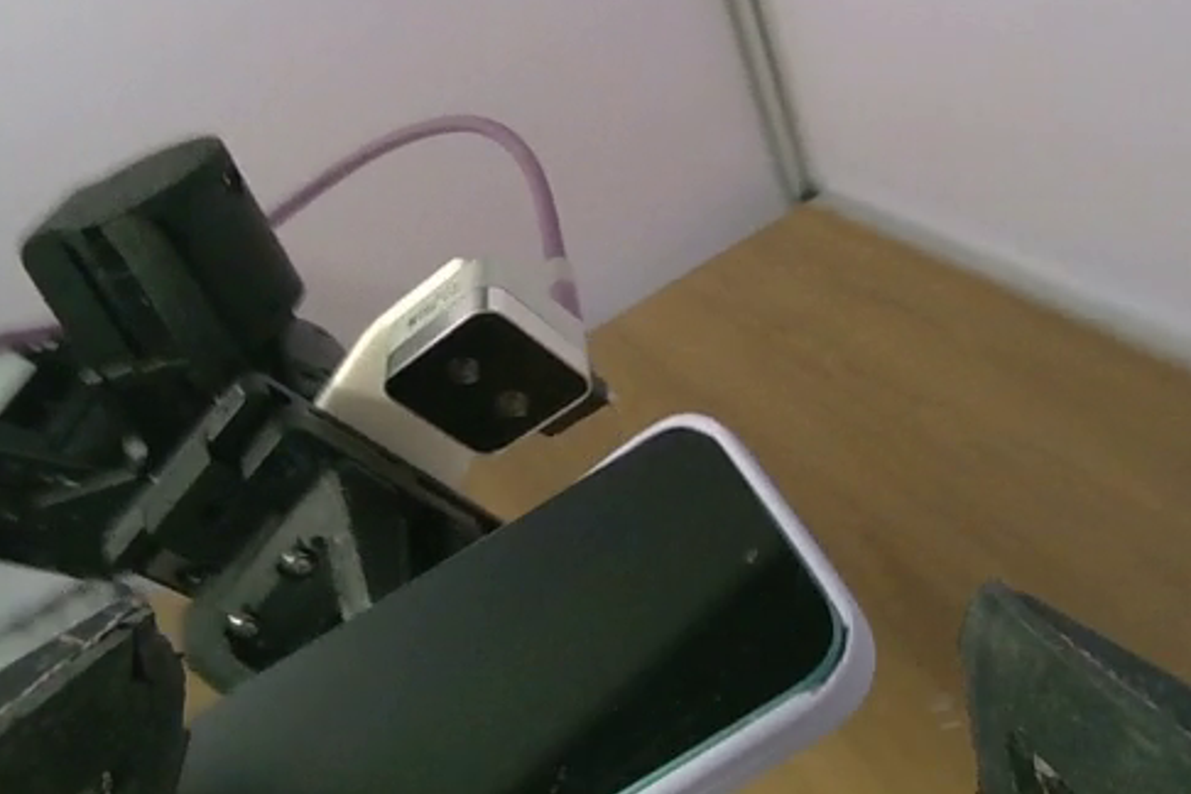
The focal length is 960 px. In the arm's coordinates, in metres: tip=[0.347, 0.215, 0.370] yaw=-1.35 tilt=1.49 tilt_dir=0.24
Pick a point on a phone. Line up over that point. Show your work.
Phone: pixel (638, 648)
Where the gripper would land: below the picture
Offset right in the picture: about -0.005 m
Offset up in the picture: about 0.042 m
Picture right, in the arm's axes = (cos(yaw), sin(yaw)) = (cos(-1.35), sin(-1.35)) = (0.219, -0.976)
Picture up, in the arm's axes = (-sin(yaw), cos(yaw)) = (0.976, 0.219)
Move = offset right * picture right + offset up * picture up = -0.005 * (0.219, -0.976) + 0.042 * (0.976, 0.219) = (0.040, 0.014) m
New position = tip + move = (0.347, 0.215) + (0.040, 0.014) = (0.387, 0.229) m
Length of the move = sqrt(0.040^2 + 0.014^2) = 0.042 m
Lined up already (within 0.02 m)? 0.042 >= 0.02, so no
